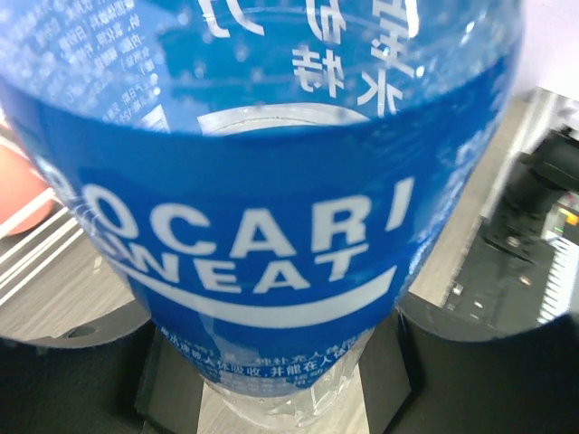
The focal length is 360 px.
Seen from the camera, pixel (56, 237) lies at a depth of 43.5 centimeters.
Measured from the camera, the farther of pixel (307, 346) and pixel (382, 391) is pixel (382, 391).
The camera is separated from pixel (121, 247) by 5.1 centimeters.
